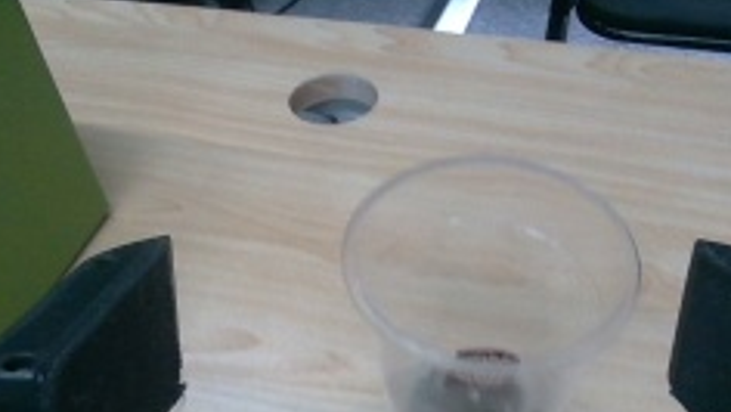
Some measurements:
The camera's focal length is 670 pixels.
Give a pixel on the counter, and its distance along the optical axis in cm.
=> 661,159, 32 cm
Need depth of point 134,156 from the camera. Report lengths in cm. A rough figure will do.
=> 35
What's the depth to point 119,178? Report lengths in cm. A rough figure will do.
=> 34
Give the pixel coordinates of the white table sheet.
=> White table sheet not found.
